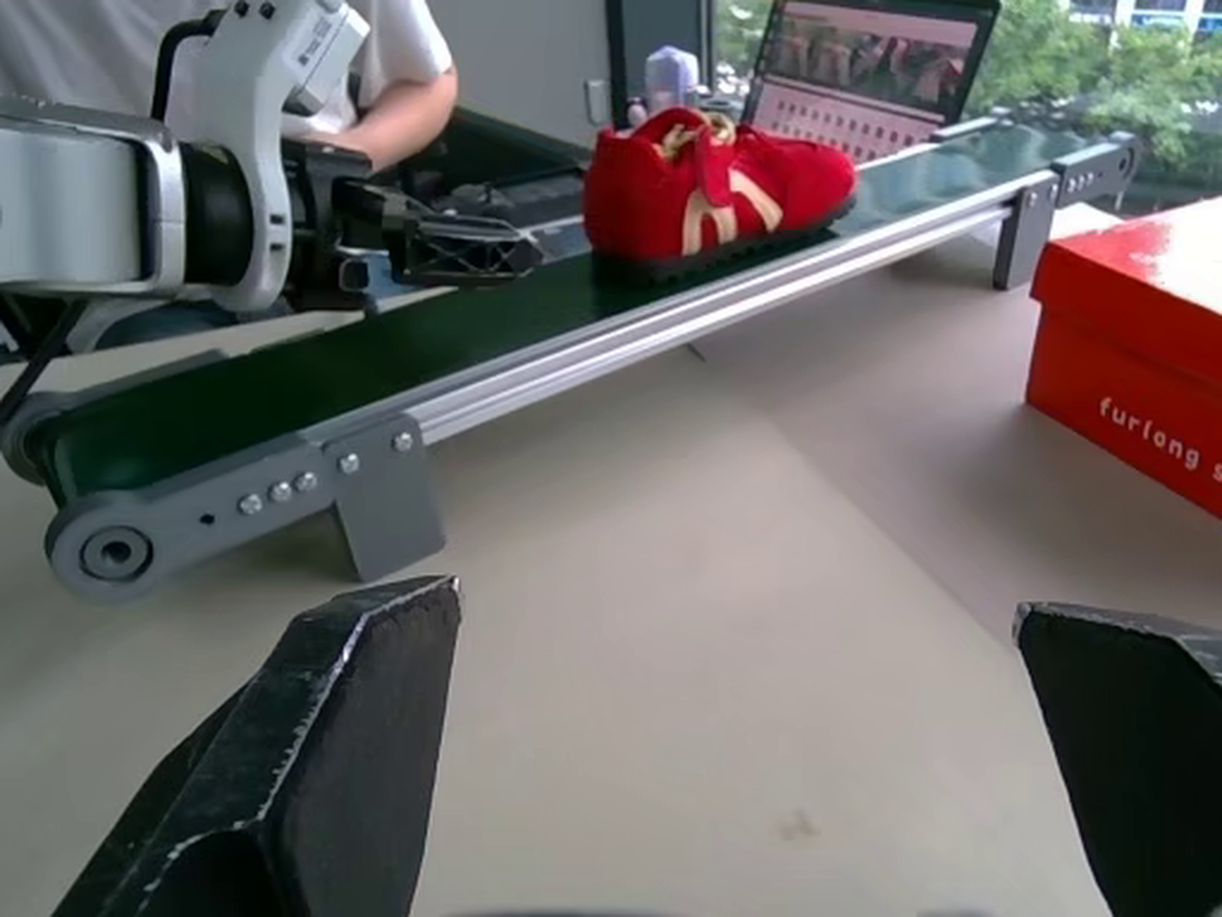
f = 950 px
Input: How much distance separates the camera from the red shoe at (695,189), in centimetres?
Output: Around 43.0 centimetres.
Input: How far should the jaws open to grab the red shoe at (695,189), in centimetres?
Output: Approximately 6.6 centimetres.
